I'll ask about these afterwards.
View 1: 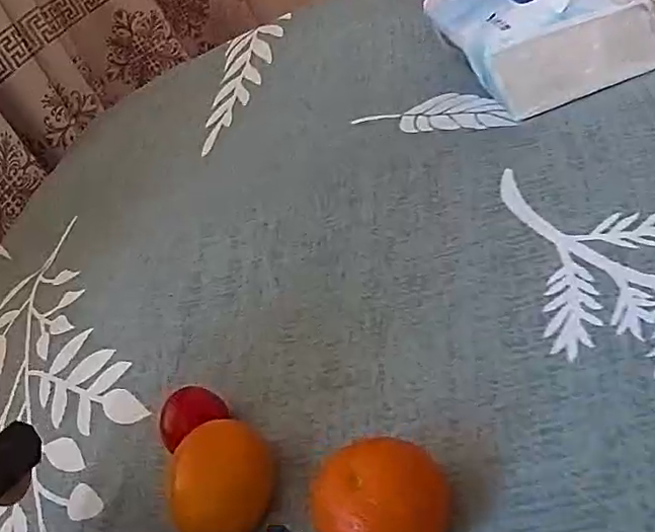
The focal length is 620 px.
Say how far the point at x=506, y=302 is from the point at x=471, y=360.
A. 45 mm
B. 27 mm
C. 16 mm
B
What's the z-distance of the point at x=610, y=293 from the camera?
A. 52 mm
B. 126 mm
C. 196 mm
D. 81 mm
C
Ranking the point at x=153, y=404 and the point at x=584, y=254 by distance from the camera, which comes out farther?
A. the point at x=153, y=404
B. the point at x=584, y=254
A
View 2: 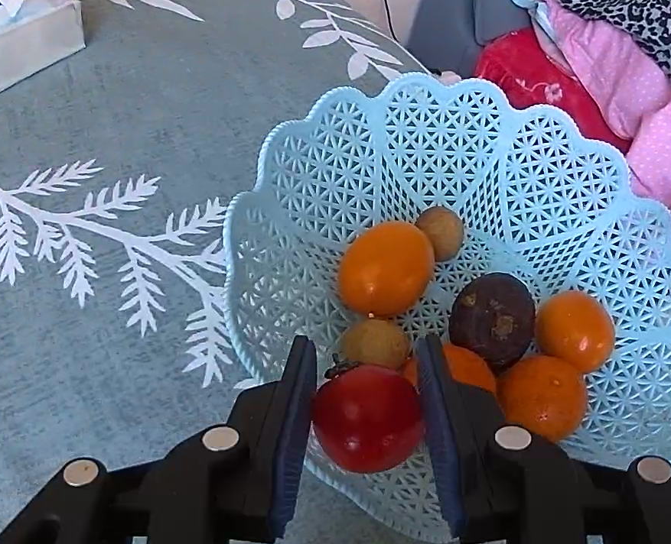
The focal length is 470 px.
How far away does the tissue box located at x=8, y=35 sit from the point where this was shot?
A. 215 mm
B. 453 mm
A
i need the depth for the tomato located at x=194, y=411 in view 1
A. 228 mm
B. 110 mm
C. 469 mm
A
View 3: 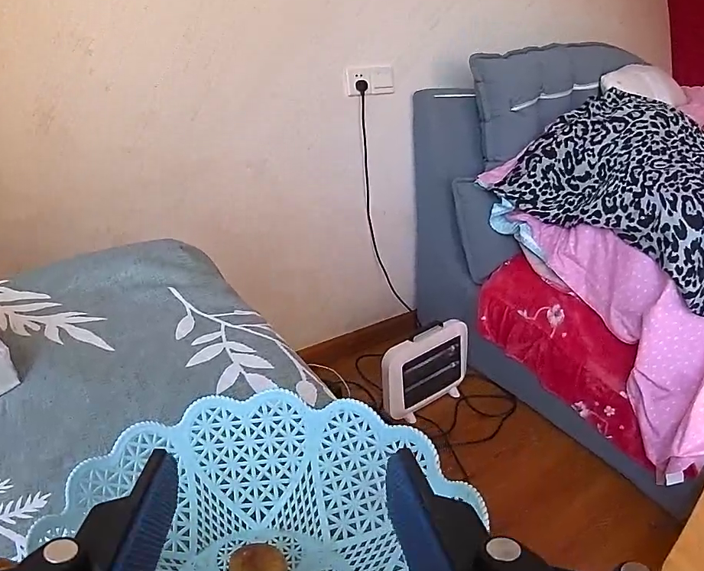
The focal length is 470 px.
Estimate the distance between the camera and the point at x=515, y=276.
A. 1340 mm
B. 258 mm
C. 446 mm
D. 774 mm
A
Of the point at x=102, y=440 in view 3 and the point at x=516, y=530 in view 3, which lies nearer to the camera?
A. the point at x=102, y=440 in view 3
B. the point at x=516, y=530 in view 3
A
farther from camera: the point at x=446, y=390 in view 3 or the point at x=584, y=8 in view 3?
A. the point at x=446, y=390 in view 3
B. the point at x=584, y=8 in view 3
B
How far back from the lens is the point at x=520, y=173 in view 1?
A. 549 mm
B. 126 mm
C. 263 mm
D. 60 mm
C
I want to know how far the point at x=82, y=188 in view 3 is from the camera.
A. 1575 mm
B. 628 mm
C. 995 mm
C
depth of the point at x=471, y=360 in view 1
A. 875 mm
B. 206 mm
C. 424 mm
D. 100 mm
B
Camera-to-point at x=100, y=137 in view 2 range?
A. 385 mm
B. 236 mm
B
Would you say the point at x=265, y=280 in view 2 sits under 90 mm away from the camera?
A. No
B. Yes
A
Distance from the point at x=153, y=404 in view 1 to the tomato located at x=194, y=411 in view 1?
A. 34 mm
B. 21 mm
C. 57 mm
C
